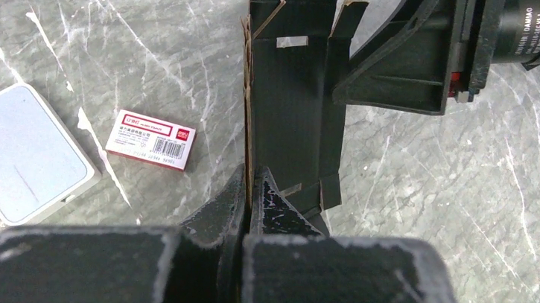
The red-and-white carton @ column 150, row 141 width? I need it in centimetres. 3.9 centimetres
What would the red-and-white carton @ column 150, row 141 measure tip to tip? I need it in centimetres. 6.9 centimetres
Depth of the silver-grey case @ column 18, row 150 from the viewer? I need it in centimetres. 25.1 centimetres
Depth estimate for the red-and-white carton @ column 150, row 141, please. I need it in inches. 11.0 inches
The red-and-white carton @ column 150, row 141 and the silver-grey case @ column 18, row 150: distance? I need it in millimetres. 100 millimetres
